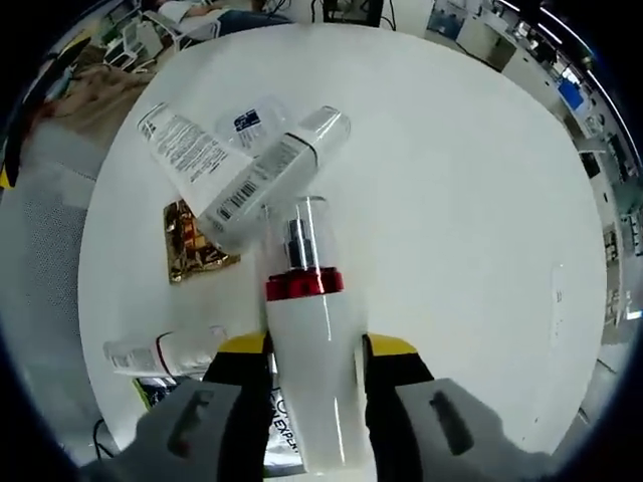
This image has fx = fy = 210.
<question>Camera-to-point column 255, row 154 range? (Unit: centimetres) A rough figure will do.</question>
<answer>15cm</answer>
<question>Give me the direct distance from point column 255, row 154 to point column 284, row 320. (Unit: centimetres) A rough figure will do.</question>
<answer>12cm</answer>
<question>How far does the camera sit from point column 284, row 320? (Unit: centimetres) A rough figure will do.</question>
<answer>9cm</answer>
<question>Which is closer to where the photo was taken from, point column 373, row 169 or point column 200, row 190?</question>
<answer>Point column 200, row 190</answer>
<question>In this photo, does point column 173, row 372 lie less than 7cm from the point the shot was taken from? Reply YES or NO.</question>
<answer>NO</answer>
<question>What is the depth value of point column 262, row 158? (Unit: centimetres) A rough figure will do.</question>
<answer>12cm</answer>
